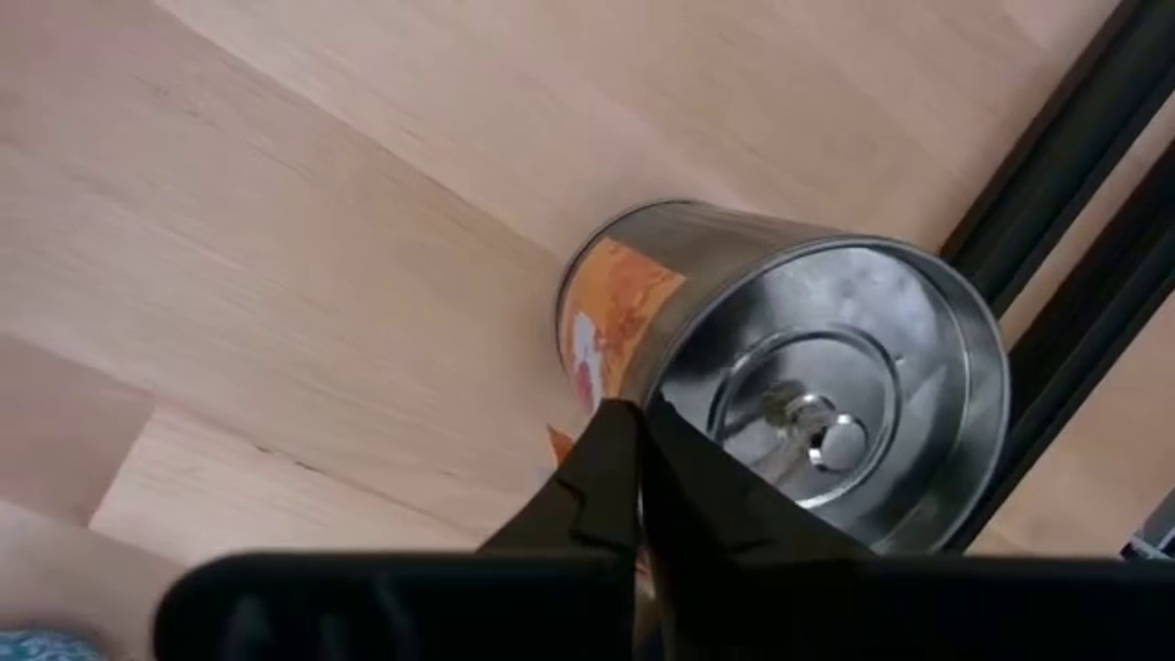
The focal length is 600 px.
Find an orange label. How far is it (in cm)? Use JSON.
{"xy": [621, 287], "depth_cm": 14.0}
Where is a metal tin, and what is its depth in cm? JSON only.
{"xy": [805, 331], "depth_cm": 11.9}
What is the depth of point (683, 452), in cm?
8.3
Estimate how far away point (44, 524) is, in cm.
16.8
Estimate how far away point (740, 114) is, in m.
0.17
